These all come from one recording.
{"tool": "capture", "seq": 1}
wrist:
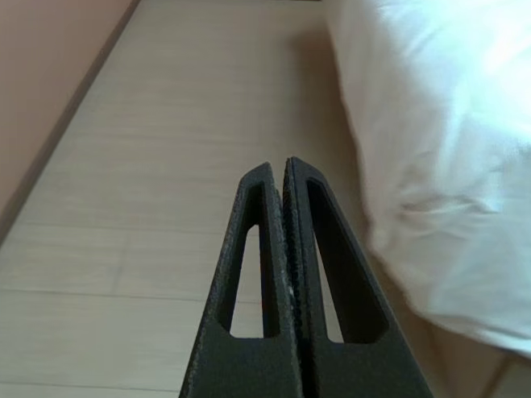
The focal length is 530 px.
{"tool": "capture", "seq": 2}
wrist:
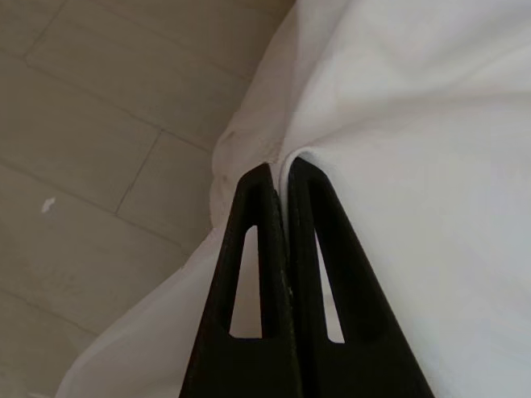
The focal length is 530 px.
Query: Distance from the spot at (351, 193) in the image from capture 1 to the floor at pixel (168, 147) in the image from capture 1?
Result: 0.50 m
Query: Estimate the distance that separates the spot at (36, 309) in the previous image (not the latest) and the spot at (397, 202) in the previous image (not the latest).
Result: 0.71 m
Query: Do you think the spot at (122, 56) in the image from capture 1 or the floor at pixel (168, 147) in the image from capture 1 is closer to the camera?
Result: the floor at pixel (168, 147) in the image from capture 1
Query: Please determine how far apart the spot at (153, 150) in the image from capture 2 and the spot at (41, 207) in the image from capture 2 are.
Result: 0.23 m
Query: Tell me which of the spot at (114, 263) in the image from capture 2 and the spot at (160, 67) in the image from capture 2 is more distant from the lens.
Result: the spot at (160, 67) in the image from capture 2
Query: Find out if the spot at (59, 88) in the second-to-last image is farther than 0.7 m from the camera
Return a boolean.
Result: true
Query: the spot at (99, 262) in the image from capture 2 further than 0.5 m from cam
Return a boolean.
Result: true
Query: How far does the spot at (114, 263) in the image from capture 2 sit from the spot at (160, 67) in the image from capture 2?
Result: 0.41 m
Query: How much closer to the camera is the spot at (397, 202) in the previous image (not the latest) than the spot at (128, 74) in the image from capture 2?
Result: 0.44 m
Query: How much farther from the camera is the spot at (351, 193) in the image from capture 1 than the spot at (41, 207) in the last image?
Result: 0.45 m
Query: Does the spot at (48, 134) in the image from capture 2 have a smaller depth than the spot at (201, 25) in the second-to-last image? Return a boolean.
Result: true
